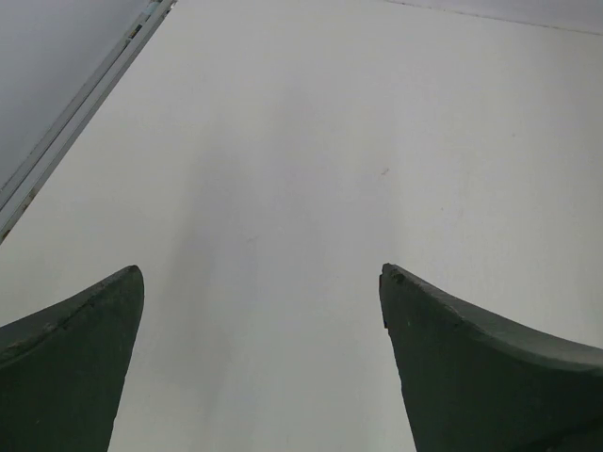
relative depth point (96, 90) wrt point (285, 335) (inches): 5
measured depth of point (323, 196) (inches): 12
point (538, 316) camera distance (inches): 10
depth to point (133, 252) (inches): 10
closer to camera (point (350, 31) vs point (457, 383)): point (457, 383)
Euclidean point (285, 335)–point (323, 196) (inches): 4
